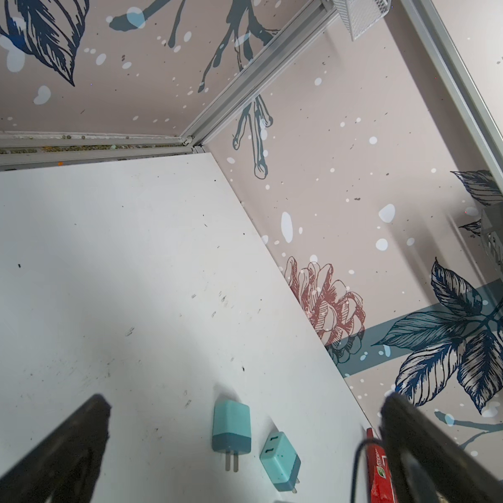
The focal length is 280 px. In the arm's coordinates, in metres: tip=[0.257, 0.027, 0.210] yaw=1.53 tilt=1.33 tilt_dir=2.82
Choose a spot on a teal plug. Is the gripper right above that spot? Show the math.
Teal plug: at (232, 413)
Going straight down, the gripper lands at: (11, 466)
Gap right in the picture ~ 0.188 m
Gap up in the picture ~ 0.058 m
Picture right, in the arm's axes = (cos(yaw), sin(yaw)) = (cos(1.53), sin(1.53)) = (0.041, 0.999)
Picture up, in the arm's axes = (-sin(yaw), cos(yaw)) = (-0.999, 0.041)
Move = gap right * picture right + gap up * picture up = 0.188 * (0.041, 0.999) + 0.058 * (-0.999, 0.041) = (-0.050, 0.190) m
Target = tip + move = (0.257, 0.027) + (-0.050, 0.190) = (0.207, 0.217) m
Distance to move = sqrt((-0.050)**2 + 0.190**2) = 0.196 m
Lined up (within 0.02 m)? 0.196 >= 0.02, so no
